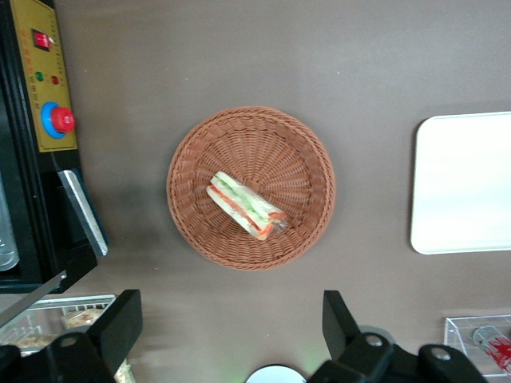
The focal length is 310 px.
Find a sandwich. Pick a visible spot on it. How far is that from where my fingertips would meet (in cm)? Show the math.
Where the fingertips would meet: at (234, 294), depth ≈ 16.3 cm
Sandwich: at (245, 206), depth ≈ 50.6 cm
Forward = object depth − fingertip depth = 50.6 − 16.3 = 34.3 cm
Right of the fingertips ≈ -0.8 cm
Down from the fingertips ≈ -3.5 cm
Distance = √(forward² + right² + down²) = √(34.3² + (-0.8)² + (-3.5)²) = 34.5 cm
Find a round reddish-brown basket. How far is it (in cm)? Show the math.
Pixel: (271, 143)
Edge pixels: (176, 226), (326, 151)
Size in the image = √((326 − 176)² + (226 − 151)²) = 168 px
True size ≈ 29.5 cm
Depth = focal length × true size / size in the image = 310 × 29.5 / 168 = 54.4 cm
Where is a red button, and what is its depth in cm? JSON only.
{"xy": [56, 120], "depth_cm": 48.9}
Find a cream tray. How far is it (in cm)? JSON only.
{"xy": [467, 183], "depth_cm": 57.9}
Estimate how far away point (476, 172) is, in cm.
57.4
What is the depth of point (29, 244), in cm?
46.6
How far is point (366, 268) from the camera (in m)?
0.628
